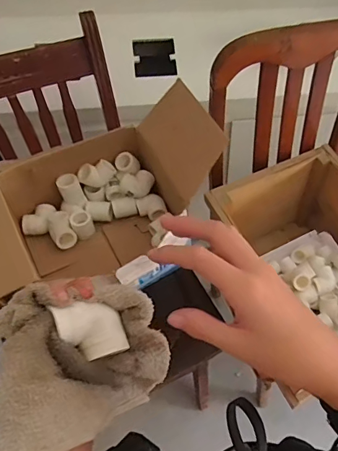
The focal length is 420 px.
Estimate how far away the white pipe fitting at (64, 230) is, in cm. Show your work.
Edges: (54, 211), (69, 249)
Physical size: about 6.5 cm
Apparent size = sqrt((69 - 54)^2 + (249 - 211)^2) = 41 px
Depth = focal length * physical size / apparent size = 420 * 6.5 / 41 = 66.6 cm
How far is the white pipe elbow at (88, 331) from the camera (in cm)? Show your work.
Edges: (58, 336), (120, 318)
Physical size: about 4.7 cm
Apparent size = sqrt((120 - 58)^2 + (336 - 318)^2) = 65 px
Depth = focal length * physical size / apparent size = 420 * 4.7 / 65 = 30.4 cm
